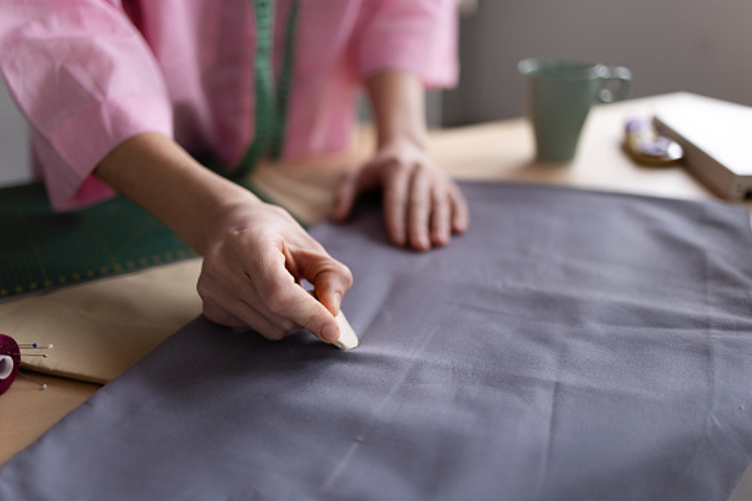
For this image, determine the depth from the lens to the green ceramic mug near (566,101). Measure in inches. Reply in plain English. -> In camera coordinates, the green ceramic mug near (566,101) has a depth of 40 in.
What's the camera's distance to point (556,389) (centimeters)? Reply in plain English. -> Point (556,389) sits 66 cm from the camera.
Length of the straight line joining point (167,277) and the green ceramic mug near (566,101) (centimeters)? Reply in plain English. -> distance from point (167,277) to the green ceramic mug near (566,101) is roughly 46 cm
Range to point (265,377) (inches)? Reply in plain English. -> From where the picture was taken, point (265,377) is about 27 in away.
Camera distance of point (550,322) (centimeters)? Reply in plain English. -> From the viewpoint of this photo, point (550,322) is 73 cm away.
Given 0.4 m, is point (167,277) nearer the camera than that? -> Nope.
